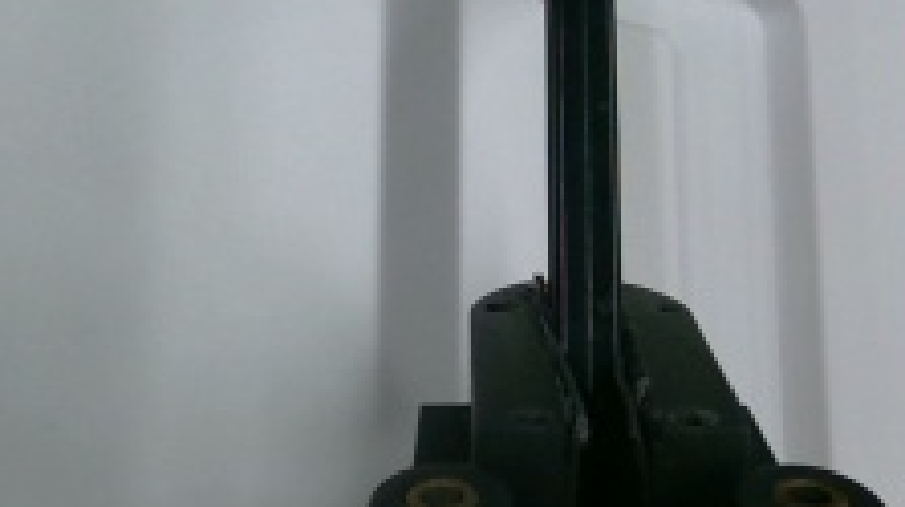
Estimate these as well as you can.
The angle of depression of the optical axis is 68°.
